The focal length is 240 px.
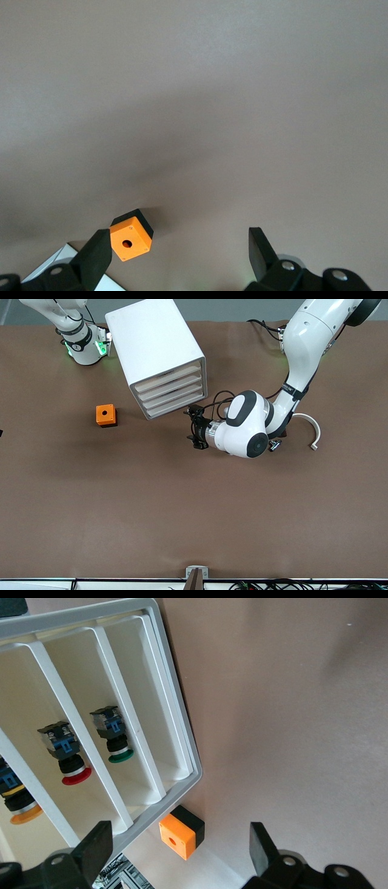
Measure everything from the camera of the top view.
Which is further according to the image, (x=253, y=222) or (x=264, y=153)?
(x=253, y=222)

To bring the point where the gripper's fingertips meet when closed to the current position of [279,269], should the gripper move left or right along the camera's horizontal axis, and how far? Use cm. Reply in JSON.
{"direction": "right", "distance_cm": 4.9}

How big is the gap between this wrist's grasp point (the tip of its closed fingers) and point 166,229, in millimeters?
438

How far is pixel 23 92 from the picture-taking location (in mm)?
466

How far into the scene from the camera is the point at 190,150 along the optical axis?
1.663ft

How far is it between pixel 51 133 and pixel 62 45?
18.1 centimetres

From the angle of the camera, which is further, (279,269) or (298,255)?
(298,255)

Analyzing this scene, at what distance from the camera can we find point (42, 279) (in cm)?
10.5

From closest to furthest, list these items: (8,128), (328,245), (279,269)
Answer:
(279,269) → (8,128) → (328,245)

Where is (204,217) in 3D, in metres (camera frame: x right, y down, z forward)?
(0.021, 0.171, 0.562)

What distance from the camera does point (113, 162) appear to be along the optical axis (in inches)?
20.28

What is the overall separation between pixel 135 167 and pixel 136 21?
293 mm

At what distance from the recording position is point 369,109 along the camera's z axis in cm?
47.8

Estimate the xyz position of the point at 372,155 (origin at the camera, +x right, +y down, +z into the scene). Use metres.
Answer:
(0.390, 0.021, 0.512)

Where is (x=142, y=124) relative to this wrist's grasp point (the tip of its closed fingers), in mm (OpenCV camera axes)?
(-100, -105, 324)

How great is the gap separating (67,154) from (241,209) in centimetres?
41.2

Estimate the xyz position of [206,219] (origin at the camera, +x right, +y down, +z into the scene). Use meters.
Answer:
(0.026, 0.176, 0.564)

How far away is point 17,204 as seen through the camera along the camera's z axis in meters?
0.547

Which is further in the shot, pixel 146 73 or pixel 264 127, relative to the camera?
pixel 264 127

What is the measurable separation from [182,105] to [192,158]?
4.58 inches

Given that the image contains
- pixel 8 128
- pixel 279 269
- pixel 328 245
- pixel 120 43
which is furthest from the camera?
pixel 328 245

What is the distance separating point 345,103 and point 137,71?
0.423m

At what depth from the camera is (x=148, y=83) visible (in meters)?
0.462

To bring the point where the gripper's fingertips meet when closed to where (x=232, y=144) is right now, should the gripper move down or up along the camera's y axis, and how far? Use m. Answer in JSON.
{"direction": "up", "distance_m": 0.064}

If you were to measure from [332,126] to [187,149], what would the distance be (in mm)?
311

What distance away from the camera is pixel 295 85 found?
46.3 centimetres

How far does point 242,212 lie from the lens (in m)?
0.557
